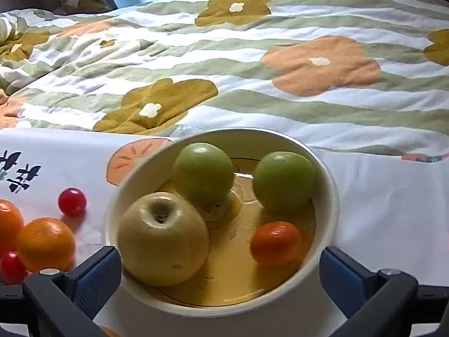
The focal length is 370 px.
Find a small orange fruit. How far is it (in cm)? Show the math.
Position in the image: (277, 245)
Opposite edges: (250, 247), (302, 240)
Size in the image = √((302 - 250)² + (247 - 240)²) = 52 px
Physical size ≈ 3.9 cm
Depth = focal length × physical size / size in the image = 370 × 3.9 / 52 = 27.8 cm
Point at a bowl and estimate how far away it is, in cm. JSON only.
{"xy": [238, 142], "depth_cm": 37.5}
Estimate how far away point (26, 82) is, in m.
1.154
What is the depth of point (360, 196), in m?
0.326
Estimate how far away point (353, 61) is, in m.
0.822
